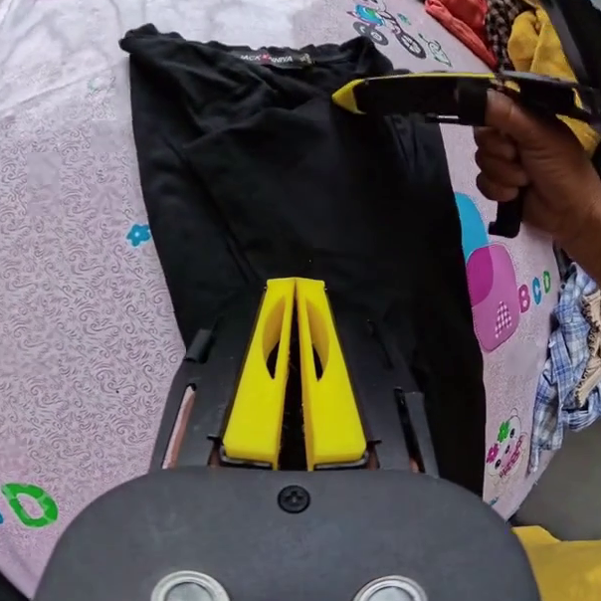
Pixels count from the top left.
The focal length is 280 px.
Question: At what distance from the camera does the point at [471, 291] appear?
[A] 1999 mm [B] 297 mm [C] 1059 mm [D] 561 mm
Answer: [B]

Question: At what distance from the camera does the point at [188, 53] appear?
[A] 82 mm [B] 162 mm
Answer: [B]

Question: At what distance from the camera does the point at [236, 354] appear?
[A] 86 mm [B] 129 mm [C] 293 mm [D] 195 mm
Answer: [A]

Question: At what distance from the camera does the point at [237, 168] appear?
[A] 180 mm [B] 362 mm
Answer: [A]

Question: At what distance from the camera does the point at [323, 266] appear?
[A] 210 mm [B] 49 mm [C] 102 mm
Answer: [A]

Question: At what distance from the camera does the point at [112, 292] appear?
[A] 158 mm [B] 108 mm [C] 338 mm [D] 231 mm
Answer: [A]

